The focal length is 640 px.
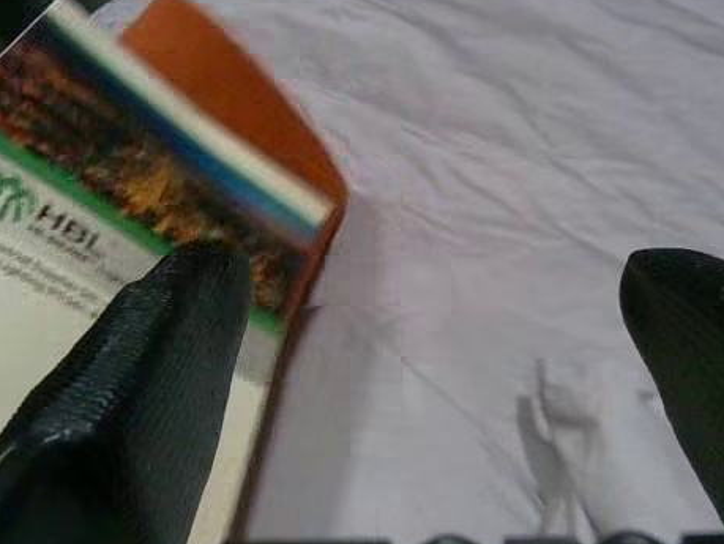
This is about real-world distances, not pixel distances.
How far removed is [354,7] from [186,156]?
56.7cm

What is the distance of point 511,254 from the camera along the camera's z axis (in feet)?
1.590

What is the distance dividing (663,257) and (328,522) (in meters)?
0.311

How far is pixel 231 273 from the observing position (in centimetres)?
9.7

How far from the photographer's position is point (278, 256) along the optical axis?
0.393 m

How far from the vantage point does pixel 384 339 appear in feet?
1.479

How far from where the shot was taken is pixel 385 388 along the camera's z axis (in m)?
0.418

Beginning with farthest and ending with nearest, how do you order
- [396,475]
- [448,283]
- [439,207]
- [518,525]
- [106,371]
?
1. [439,207]
2. [448,283]
3. [396,475]
4. [518,525]
5. [106,371]

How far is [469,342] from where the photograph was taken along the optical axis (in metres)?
0.429

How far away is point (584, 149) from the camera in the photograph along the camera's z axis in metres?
0.557

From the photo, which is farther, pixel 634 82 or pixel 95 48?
pixel 634 82

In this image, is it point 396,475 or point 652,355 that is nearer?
point 652,355

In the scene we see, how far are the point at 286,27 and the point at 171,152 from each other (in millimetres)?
555

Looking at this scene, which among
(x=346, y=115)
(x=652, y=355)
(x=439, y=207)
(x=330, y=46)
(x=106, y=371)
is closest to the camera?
(x=106, y=371)

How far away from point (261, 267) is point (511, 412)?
17.1 centimetres

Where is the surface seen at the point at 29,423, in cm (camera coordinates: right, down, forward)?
(-3.1, 1.4, 6.3)

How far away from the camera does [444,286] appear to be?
1.560 feet

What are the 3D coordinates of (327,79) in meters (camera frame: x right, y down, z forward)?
(-0.040, -0.226, 0.743)

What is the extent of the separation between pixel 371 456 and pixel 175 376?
1.072ft

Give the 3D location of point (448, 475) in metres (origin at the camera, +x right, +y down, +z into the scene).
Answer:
(0.049, 0.113, 0.362)

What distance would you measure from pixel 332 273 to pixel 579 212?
204 millimetres

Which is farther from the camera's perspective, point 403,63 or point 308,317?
point 403,63

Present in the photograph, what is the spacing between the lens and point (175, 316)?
0.076 meters
